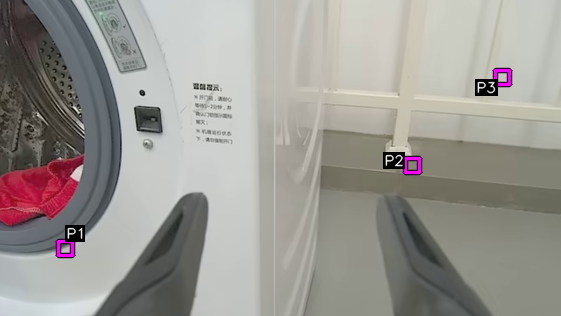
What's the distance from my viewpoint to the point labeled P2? The camera is 1.229m from the point labeled P2.
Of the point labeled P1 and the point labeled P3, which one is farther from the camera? The point labeled P3.
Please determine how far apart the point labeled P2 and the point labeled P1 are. Roughly 0.993m in a straight line.
